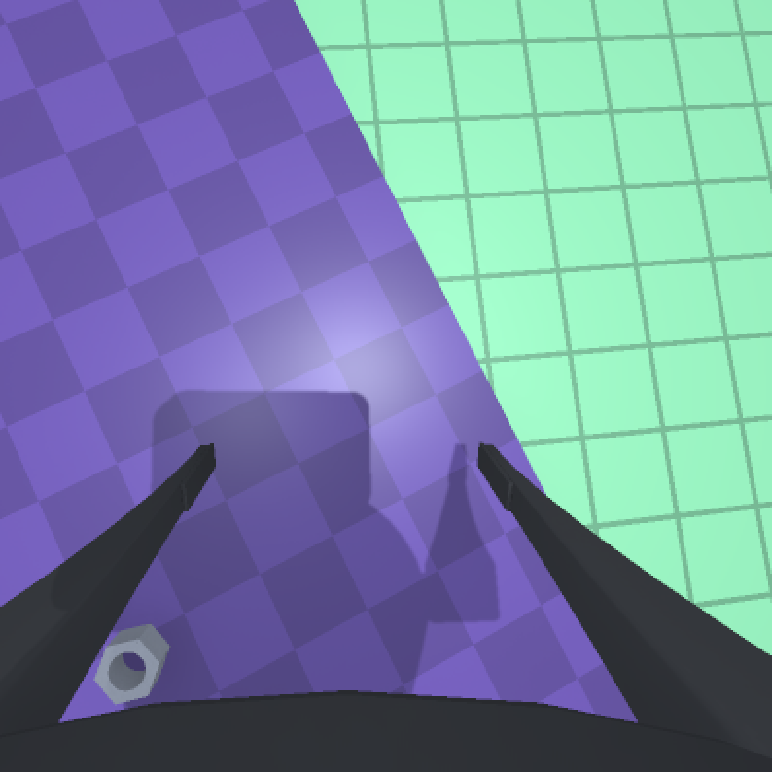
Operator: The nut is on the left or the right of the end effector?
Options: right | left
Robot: left
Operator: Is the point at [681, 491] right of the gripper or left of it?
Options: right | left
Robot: right
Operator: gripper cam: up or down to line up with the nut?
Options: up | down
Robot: down
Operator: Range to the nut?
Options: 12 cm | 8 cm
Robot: 12 cm
